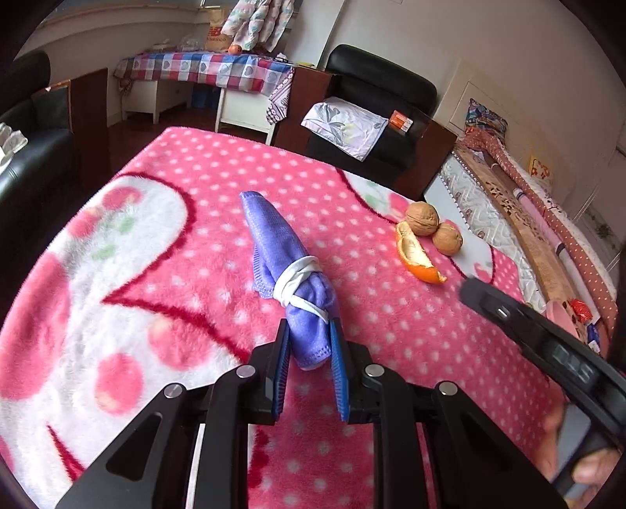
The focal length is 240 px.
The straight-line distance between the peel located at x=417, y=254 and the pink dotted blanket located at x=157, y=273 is 8 inches.
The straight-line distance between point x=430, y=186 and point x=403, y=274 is 52 inches.
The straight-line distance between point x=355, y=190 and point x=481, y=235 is 31 inches.
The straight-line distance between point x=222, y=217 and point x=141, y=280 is 3 inches.
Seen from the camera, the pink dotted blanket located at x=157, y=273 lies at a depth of 5 inches.
